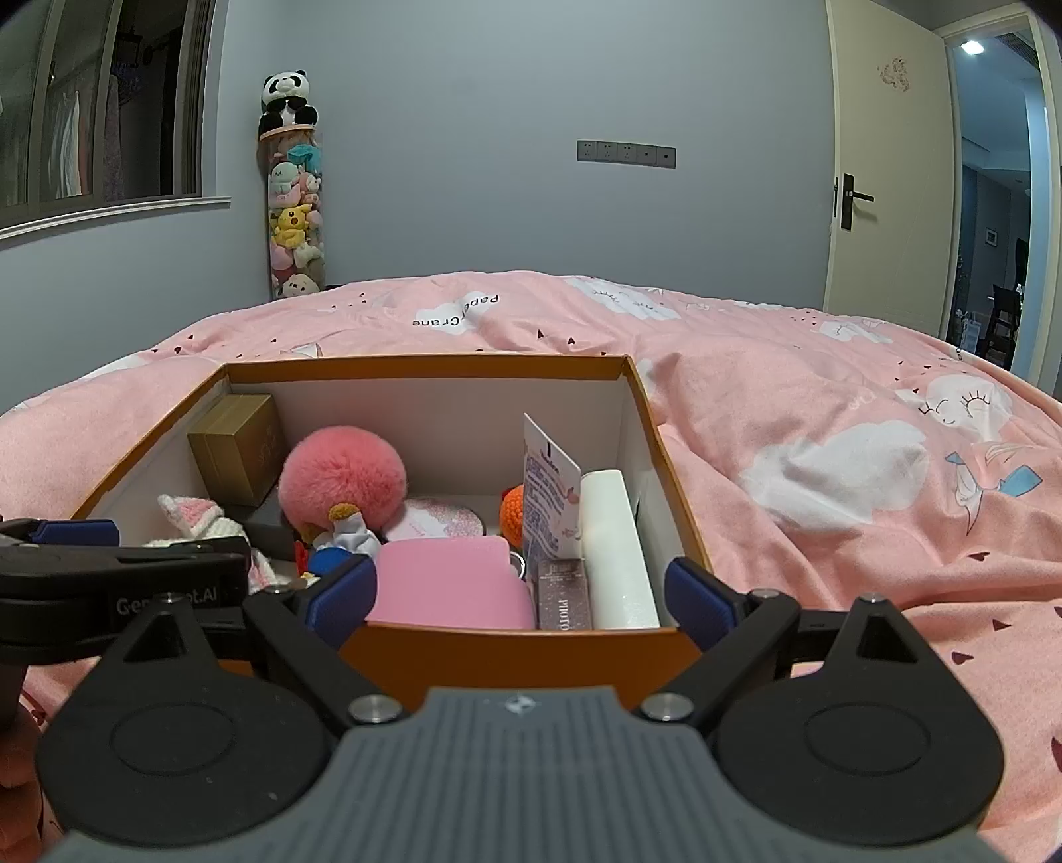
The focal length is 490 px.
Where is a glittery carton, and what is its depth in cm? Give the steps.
Pixel: (564, 594)
Endpoints: (535, 596), (588, 592)
Apparent size = √((588 − 535)² + (596 − 592)²) = 53 px
Actual size ≈ 2.4 cm
Depth = focal length × actual size / apparent size = 490 × 2.4 / 53 = 22.2 cm
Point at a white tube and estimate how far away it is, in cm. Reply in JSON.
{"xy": [617, 551], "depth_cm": 22.6}
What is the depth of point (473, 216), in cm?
184.5
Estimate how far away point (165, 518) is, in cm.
24.7
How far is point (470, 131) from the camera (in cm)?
168.6
